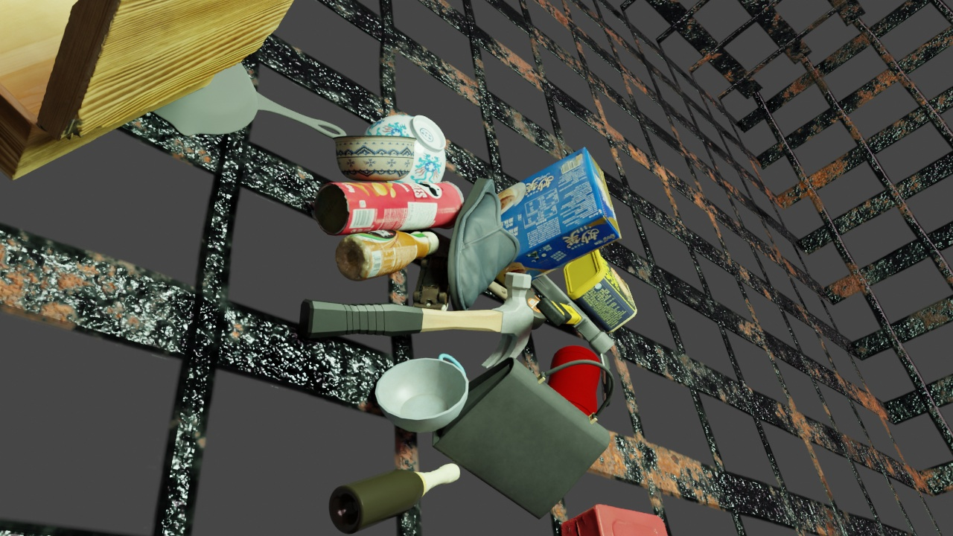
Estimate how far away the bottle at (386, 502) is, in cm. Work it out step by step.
Opposite edges: (329, 515), (460, 472)
Physical size across the view ≈ 14.6 cm
Apparent size = sqrt((460 - 329)^2 + (515 - 472)^2) = 138 px
Focal length ≈ 680 px
Distance = focal length * physical size / apparent size = 680 * 14.6 / 138 = 71.9 cm
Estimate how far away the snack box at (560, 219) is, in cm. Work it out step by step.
Opposite edges: (503, 271), (616, 216)
Physical size across the view ≈ 20.0 cm
Apparent size = sqrt((616 - 503)^2 + (271 - 216)^2) = 126 px
Distance = focal length * physical size / apparent size = 680 * 20.0 / 126 = 107.9 cm
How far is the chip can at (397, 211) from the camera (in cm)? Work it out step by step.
Opposite edges: (313, 207), (460, 207)
Physical size across the view ≈ 20.4 cm
Apparent size = 460 - 313 = 147 px
Distance = focal length * physical size / apparent size = 680 * 20.4 / 147 = 94.4 cm
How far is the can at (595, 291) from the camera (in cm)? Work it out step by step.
Opposite edges: (573, 260), (625, 323)
Physical size across the view ≈ 14.7 cm
Apparent size = sqrt((625 - 573)^2 + (323 - 260)^2) = 82 px
Distance = focal length * physical size / apparent size = 680 * 14.7 / 82 = 121.9 cm
